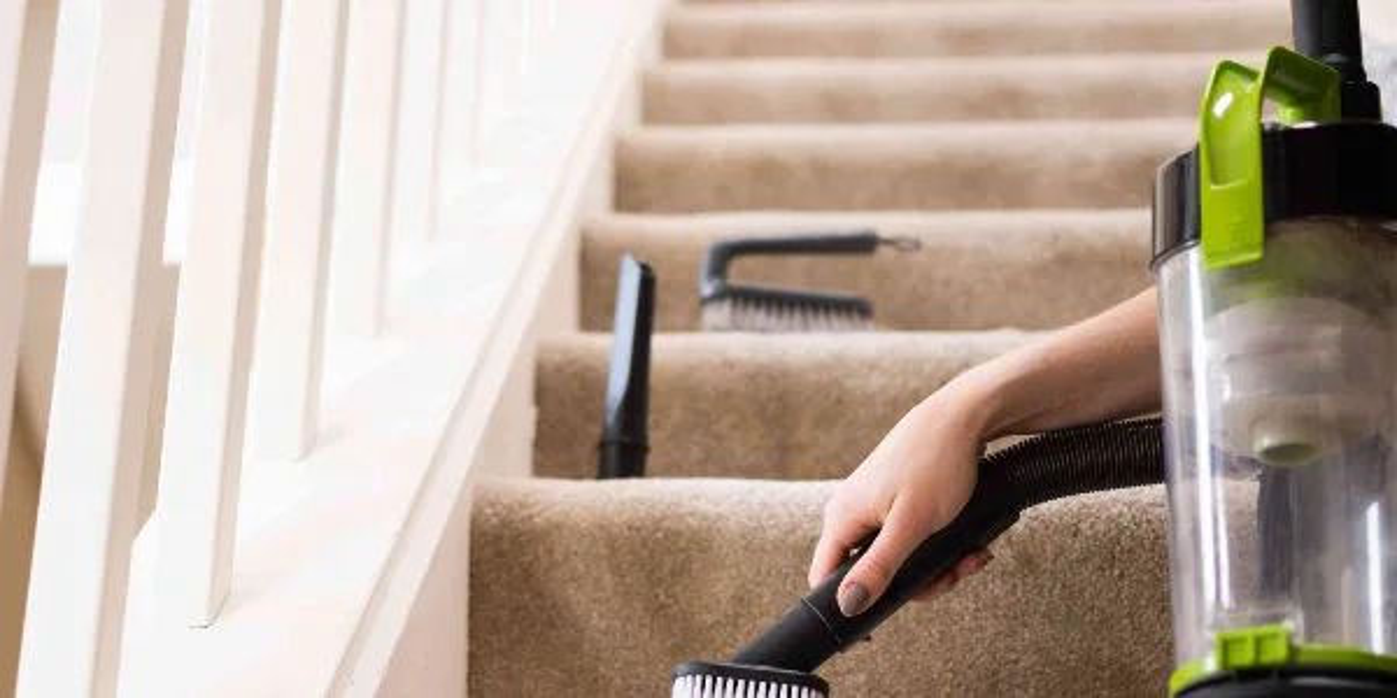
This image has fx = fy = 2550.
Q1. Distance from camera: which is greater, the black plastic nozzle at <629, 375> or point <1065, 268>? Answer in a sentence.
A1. Comparing the black plastic nozzle at <629, 375> with point <1065, 268>, the object at greater depth is point <1065, 268>.

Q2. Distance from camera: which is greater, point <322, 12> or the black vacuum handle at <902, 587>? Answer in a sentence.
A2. Comparing point <322, 12> with the black vacuum handle at <902, 587>, the object at greater depth is point <322, 12>.

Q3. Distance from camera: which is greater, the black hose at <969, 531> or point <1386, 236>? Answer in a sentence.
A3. Comparing the black hose at <969, 531> with point <1386, 236>, the object at greater depth is the black hose at <969, 531>.

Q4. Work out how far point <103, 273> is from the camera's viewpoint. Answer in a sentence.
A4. The z-distance from the camera to point <103, 273> is 188 cm.

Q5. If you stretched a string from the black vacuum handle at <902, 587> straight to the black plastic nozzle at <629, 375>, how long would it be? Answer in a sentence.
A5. distance from the black vacuum handle at <902, 587> to the black plastic nozzle at <629, 375> is roughly 78 cm

